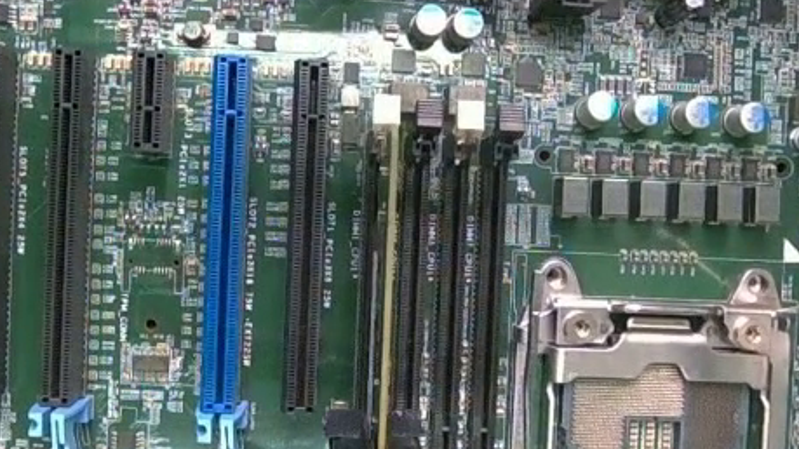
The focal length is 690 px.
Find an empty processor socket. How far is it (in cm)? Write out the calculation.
Location: (657, 432)
Edges: (532, 392), (790, 418)
Span in the image = √((790 − 532)² + (418 − 392)²) = 259 px
True span ≈ 7.3 cm
Distance from the camera = focal length × true span / span in the image = 690 × 7.3 / 259 = 19.4 cm
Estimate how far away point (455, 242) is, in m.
0.18
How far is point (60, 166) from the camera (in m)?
0.17
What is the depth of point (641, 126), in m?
0.18
